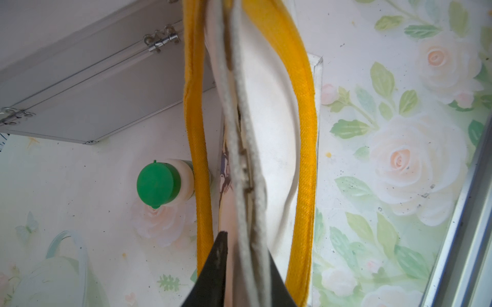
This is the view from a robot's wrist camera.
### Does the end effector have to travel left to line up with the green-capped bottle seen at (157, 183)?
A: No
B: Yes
B

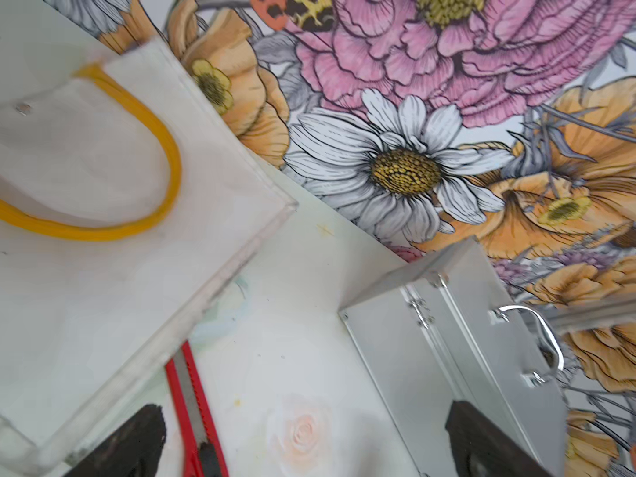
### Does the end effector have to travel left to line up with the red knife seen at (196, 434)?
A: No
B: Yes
B

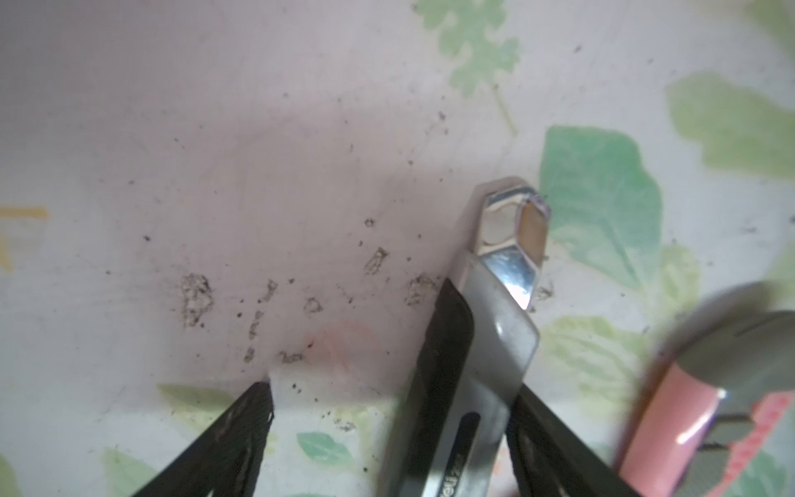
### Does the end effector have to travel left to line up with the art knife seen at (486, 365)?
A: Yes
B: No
B

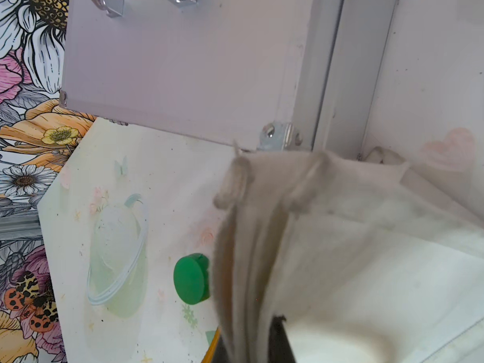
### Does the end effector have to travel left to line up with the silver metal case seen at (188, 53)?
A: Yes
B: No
A

